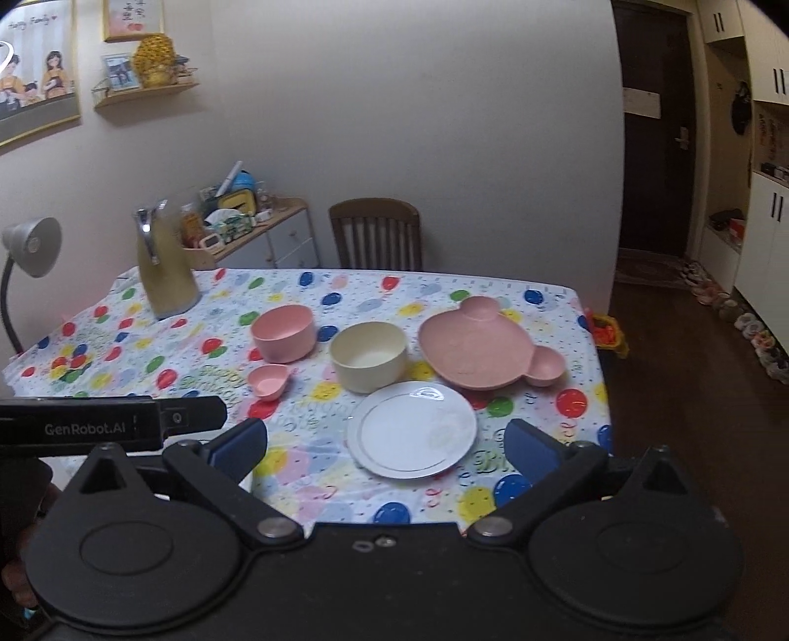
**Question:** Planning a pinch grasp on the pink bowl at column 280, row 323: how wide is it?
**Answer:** The real width of the pink bowl at column 280, row 323 is roughly 4.0 in.

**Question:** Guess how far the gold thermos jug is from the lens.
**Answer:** The distance between the camera and the gold thermos jug comes out to 29.9 in.

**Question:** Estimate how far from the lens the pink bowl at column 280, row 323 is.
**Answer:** From the viewpoint of this photo, the pink bowl at column 280, row 323 is 25.0 in away.

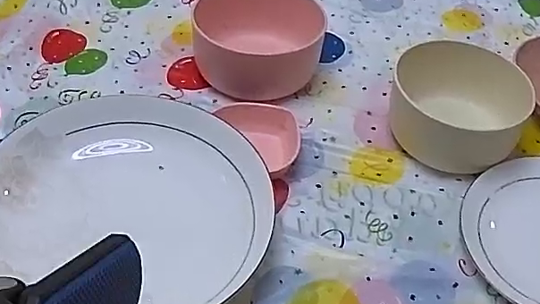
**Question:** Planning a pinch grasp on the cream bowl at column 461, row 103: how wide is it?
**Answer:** The real width of the cream bowl at column 461, row 103 is roughly 4.3 in.

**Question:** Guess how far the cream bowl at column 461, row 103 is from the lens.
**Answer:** The distance between the camera and the cream bowl at column 461, row 103 comes out to 22.1 in.

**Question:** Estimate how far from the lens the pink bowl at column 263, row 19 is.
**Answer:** From the viewpoint of this photo, the pink bowl at column 263, row 19 is 23.0 in away.

